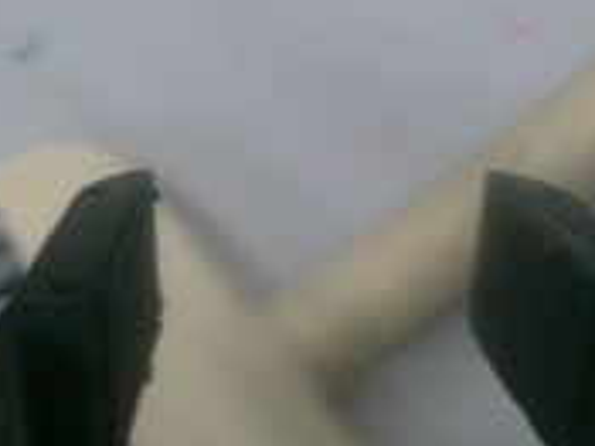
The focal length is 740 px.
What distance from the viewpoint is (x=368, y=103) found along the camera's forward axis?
7.52 inches

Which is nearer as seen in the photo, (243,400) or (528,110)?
(243,400)

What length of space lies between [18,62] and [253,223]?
94mm

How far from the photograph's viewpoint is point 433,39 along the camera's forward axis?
19.8cm

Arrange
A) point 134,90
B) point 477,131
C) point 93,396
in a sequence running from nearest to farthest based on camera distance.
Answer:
1. point 93,396
2. point 477,131
3. point 134,90

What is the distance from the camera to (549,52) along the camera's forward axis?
0.191 m

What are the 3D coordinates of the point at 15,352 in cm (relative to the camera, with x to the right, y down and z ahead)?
(-2.6, 1.2, 6.8)

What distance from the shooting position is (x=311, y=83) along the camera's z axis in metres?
0.197

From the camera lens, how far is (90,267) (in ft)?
0.251

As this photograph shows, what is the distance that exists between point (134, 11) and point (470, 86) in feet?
0.334

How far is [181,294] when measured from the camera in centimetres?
14.8

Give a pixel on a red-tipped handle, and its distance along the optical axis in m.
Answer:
(559,148), 0.162 m

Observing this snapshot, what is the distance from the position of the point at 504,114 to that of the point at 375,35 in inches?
1.66

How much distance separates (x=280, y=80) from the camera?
198 millimetres

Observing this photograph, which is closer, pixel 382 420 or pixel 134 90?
pixel 382 420

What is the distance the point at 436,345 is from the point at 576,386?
3.24 inches

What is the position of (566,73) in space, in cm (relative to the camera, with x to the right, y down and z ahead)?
(6.7, -3.7, 18.7)

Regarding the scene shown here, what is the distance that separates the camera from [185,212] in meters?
0.183
